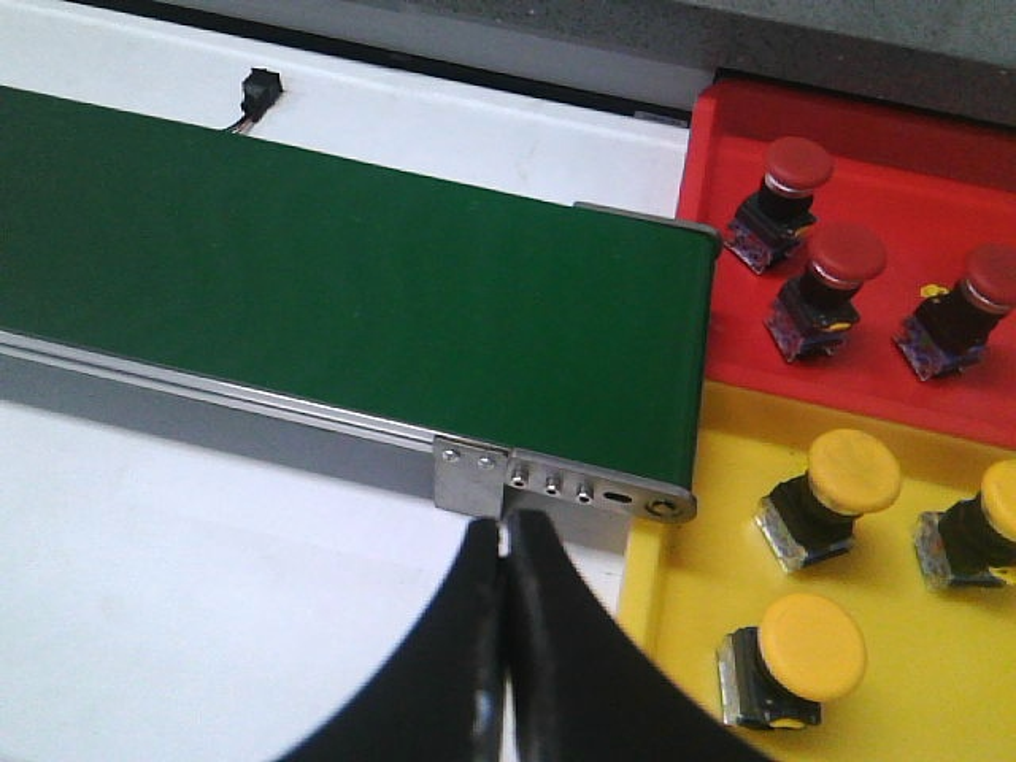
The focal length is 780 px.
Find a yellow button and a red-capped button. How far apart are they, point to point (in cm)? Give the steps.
Yellow button: pixel (810, 638), depth ≈ 28.2 cm
Red-capped button: pixel (799, 162), depth ≈ 42.7 cm
Offset across the image ≈ 21.3 cm
Depth offset = 42.7 - 28.2 = 14.5 cm
Straight-line distance = √(offset across the image² + depth offset²) = √(21.3² + 14.5²) = 25.8 cm
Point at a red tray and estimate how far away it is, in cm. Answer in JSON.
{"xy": [929, 181], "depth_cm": 53.5}
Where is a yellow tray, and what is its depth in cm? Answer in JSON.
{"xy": [937, 694], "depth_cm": 34.5}
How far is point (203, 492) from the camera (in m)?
0.38
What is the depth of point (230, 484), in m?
0.39
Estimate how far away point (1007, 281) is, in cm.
38.4
